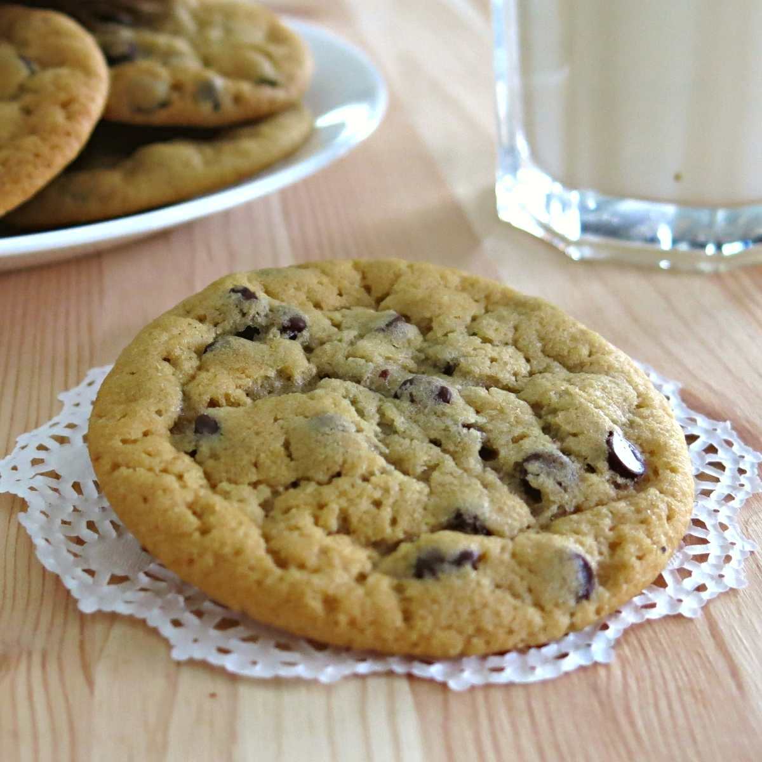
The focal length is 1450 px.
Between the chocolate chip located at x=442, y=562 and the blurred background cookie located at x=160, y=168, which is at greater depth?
The blurred background cookie
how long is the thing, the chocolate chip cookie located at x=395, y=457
About 88 millimeters
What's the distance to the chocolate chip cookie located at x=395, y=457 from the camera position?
About 210 millimeters
